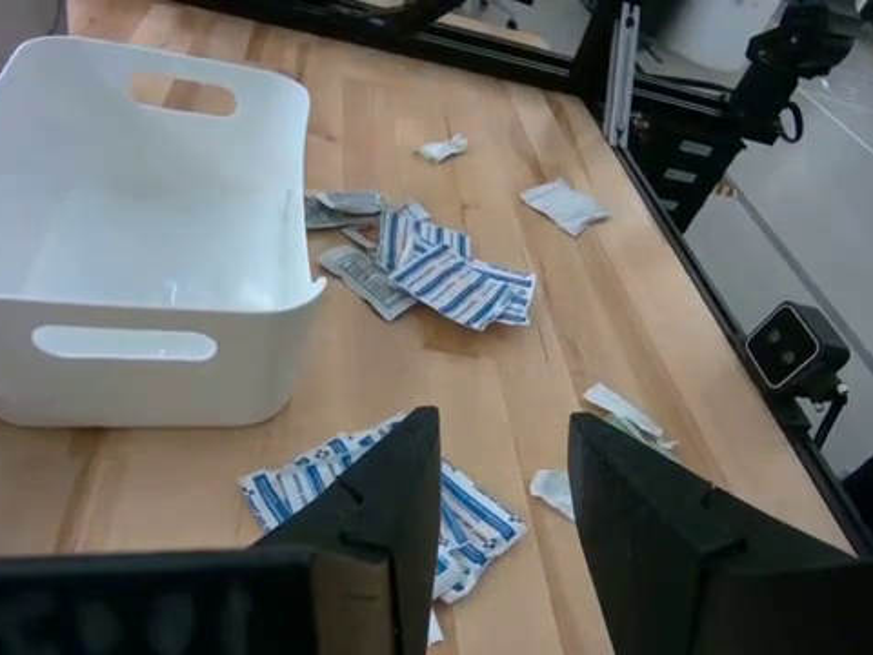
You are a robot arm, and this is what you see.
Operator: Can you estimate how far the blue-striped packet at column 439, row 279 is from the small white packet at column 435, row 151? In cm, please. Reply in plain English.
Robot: It's about 17.3 centimeters.
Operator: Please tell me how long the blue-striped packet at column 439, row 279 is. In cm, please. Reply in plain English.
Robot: Approximately 6.4 centimeters.
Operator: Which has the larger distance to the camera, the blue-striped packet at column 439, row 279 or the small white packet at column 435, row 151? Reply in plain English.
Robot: The small white packet is further away.
